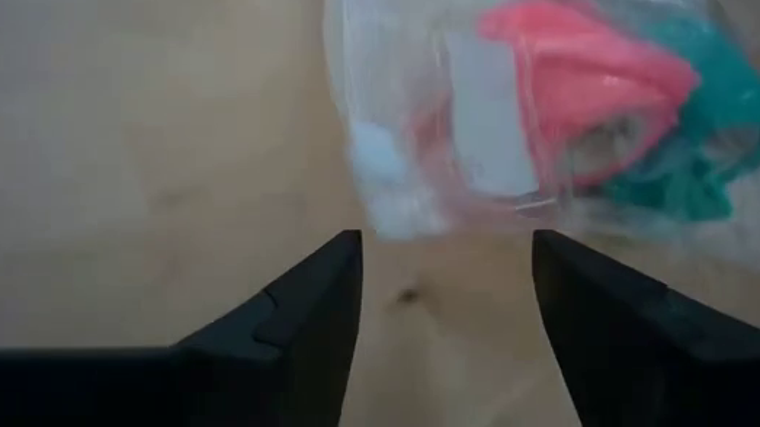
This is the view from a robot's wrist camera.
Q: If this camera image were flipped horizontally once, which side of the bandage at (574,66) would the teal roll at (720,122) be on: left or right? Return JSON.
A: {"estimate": "left"}
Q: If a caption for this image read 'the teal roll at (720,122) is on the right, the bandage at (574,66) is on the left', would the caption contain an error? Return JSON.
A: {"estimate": "no"}
